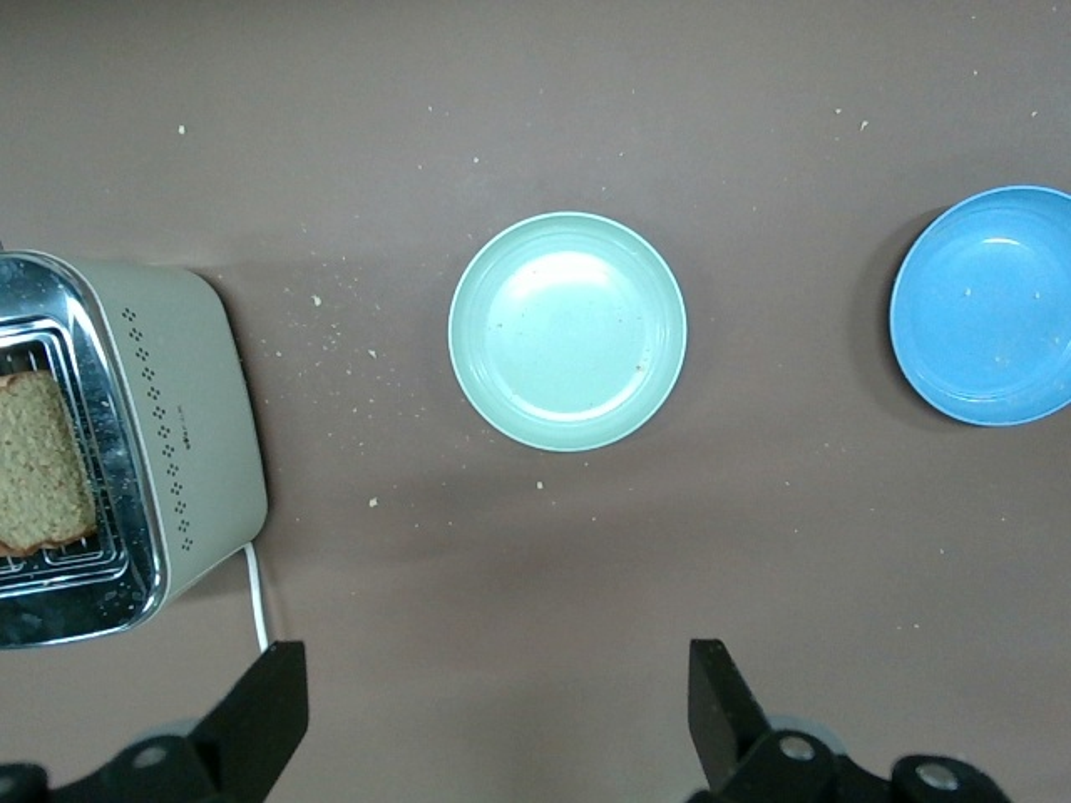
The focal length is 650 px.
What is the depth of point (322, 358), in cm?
56.5
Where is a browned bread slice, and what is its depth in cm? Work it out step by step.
Pixel: (46, 501)
Opposite edges: (47, 372), (47, 546)
Apparent span = 546 - 372 = 174 px
True span ≈ 11.0 cm
Distance = focal length * true span / apparent span = 650 * 11.0 / 174 = 41.1 cm
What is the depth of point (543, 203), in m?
0.545
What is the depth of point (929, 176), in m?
0.537
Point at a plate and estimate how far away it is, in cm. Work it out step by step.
Pixel: (566, 310)
Opposite edges: (567, 213), (567, 450)
Apparent span = 450 - 213 = 237 px
True span ≈ 19.8 cm
Distance = focal length * true span / apparent span = 650 * 19.8 / 237 = 54.3 cm
